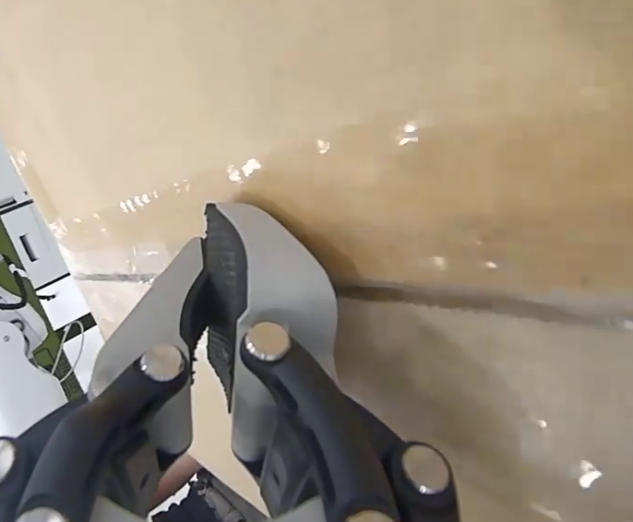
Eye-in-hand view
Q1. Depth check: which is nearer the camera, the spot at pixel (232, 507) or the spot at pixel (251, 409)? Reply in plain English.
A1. Measured from the camera, the closer of the spot at pixel (232, 507) and the spot at pixel (251, 409) is the spot at pixel (251, 409).

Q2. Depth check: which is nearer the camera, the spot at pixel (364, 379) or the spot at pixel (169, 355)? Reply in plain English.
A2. Measured from the camera, the closer of the spot at pixel (364, 379) and the spot at pixel (169, 355) is the spot at pixel (169, 355).

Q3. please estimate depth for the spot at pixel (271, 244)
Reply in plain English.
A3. The spot at pixel (271, 244) appears at a camera distance of 0.100 meters.

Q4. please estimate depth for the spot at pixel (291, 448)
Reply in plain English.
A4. Along the camera's viewing axis, the spot at pixel (291, 448) is 0.080 meters out.

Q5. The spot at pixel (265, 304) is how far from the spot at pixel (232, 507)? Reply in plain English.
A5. The direct distance between the spot at pixel (232, 507) and the spot at pixel (265, 304) works out to 0.823 meters.

